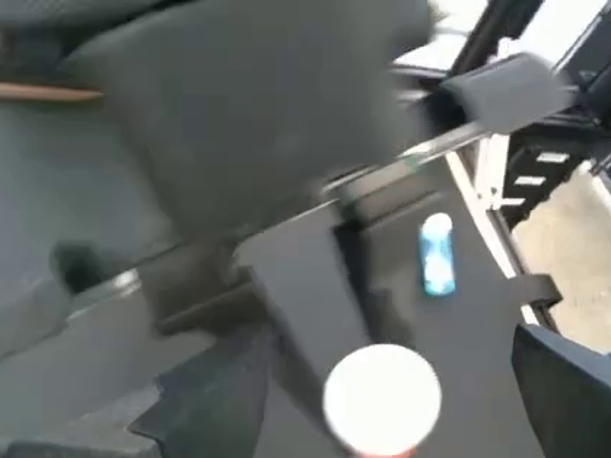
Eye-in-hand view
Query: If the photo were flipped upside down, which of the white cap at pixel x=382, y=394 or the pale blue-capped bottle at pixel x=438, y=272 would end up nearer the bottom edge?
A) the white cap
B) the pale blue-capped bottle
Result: B) the pale blue-capped bottle
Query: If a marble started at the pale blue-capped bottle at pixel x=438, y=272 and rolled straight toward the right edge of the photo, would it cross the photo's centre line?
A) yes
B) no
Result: B) no
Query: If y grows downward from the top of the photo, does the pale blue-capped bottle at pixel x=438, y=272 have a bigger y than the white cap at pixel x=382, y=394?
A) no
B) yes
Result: A) no
